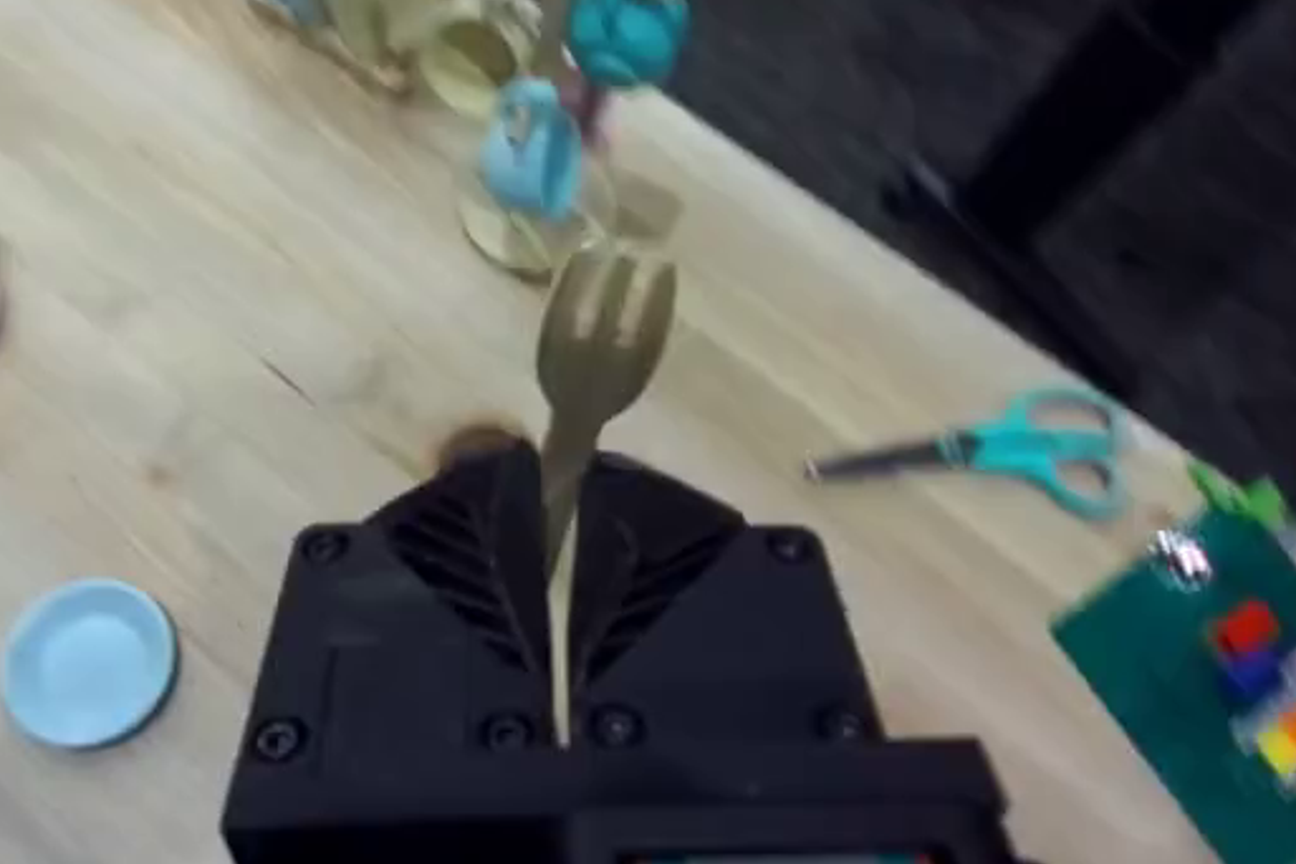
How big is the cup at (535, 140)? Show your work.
Physical size ~ 6.6 cm
Edges: (519, 211), (550, 81)
Size in the image = sqrt((550 - 519)**2 + (211 - 81)**2) = 134 px
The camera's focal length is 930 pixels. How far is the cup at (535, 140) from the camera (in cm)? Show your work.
Depth = focal length * physical size / size in the image = 930 * 6.6 / 134 = 45.8 cm
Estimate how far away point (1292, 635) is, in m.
0.52
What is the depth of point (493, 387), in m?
0.54
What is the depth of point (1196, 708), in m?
0.51
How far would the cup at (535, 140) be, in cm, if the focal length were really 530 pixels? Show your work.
Depth = focal length * physical size / size in the image = 530 * 6.6 / 134 = 26.1 cm
